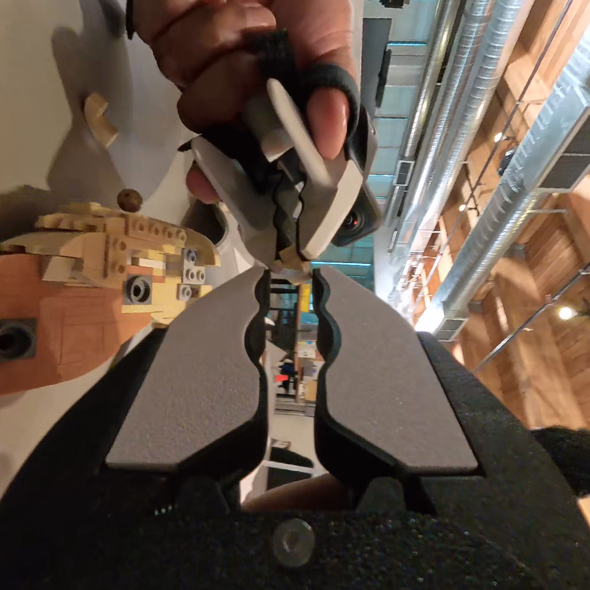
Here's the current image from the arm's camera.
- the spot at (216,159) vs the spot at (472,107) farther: The spot at (472,107).
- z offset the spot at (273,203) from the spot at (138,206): 3.2 centimetres.
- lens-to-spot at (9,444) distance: 13.0 centimetres.
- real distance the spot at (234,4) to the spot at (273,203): 8.5 centimetres.
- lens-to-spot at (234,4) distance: 15.4 centimetres.
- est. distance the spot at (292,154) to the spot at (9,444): 18.7 centimetres.
